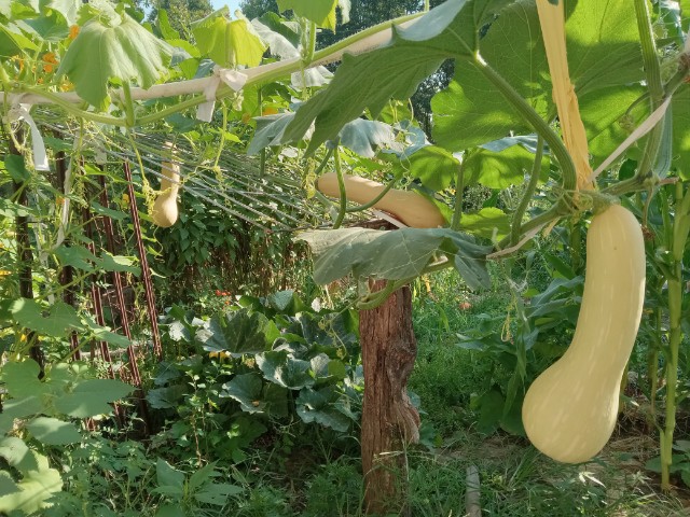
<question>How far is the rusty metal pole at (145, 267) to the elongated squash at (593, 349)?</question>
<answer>2.85 m</answer>
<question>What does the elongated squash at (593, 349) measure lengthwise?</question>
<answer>0.31 m</answer>
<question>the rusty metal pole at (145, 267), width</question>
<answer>0.02 m</answer>
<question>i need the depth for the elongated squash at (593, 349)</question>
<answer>1.25 m</answer>
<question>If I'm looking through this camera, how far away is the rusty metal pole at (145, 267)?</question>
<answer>3.90 m</answer>
